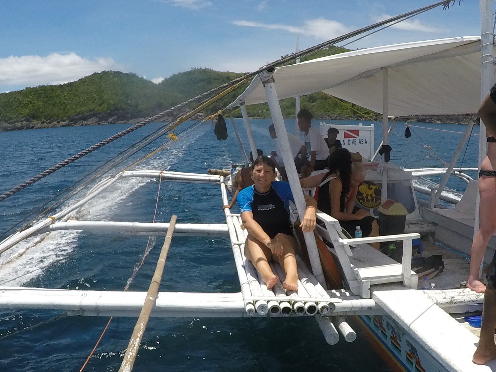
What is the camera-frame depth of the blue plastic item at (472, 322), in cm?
362.5
